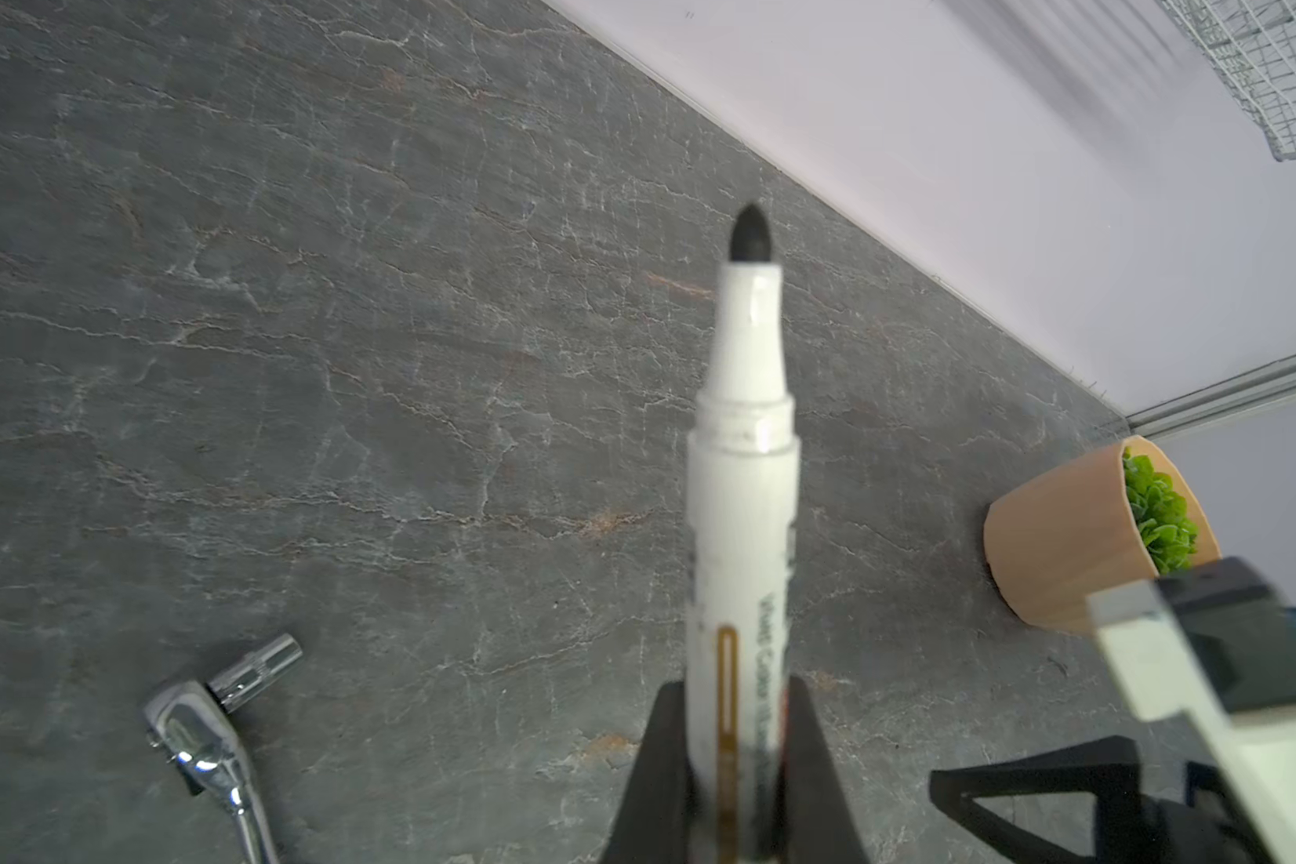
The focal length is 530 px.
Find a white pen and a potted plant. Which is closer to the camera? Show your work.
White pen: pixel (742, 442), depth ≈ 5.7 cm
Potted plant: pixel (1103, 524), depth ≈ 36.5 cm
Comparison: 5.7 < 36.5
Answer: white pen
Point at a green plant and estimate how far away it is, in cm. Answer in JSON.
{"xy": [1166, 530], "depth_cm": 35.9}
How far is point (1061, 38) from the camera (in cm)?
42.9
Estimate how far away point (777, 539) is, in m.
0.061
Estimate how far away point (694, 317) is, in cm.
38.0
